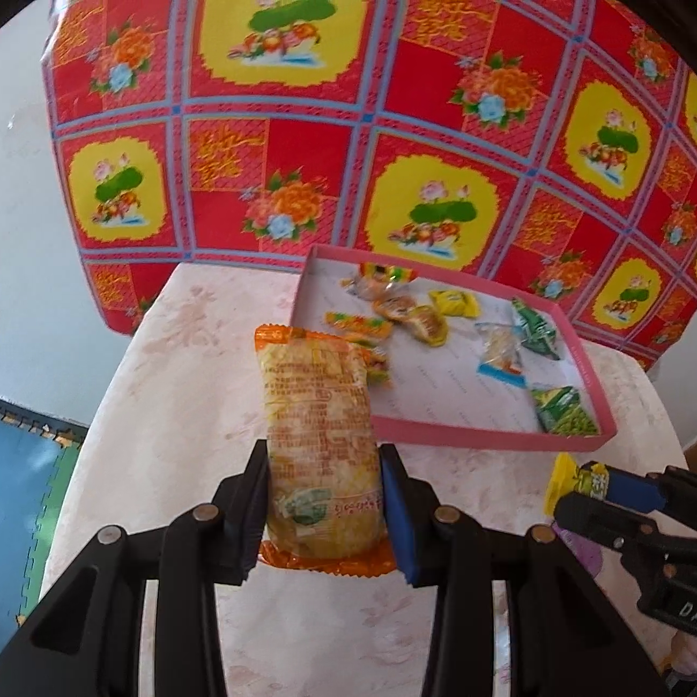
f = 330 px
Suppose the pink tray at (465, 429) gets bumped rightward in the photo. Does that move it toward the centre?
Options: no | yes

no

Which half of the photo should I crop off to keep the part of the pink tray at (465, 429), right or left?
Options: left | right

left

